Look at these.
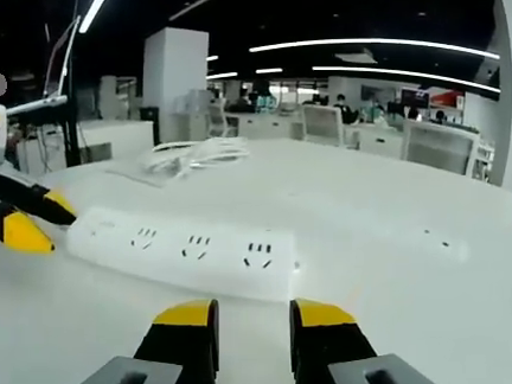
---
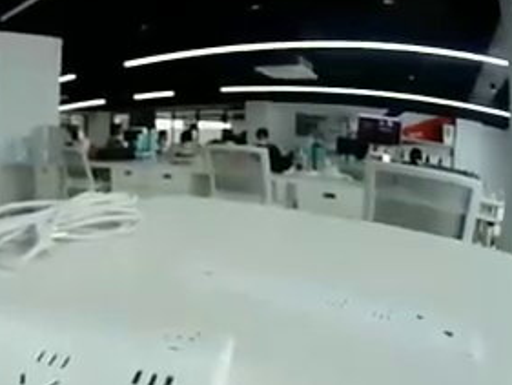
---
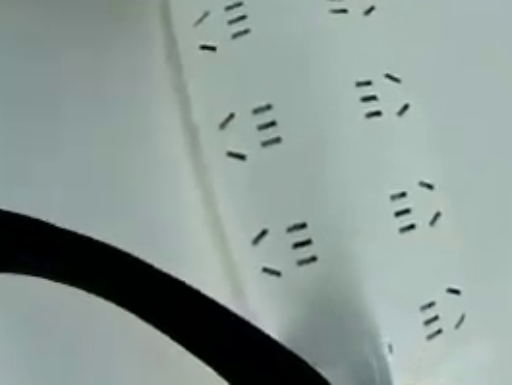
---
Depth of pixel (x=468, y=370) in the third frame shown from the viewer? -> roughly 18.3cm
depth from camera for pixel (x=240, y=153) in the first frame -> roughly 57.2cm
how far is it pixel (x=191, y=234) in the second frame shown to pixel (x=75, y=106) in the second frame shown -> roughly 547.1cm
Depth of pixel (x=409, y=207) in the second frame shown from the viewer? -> roughly 134.4cm
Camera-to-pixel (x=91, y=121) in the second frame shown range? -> roughly 527.6cm
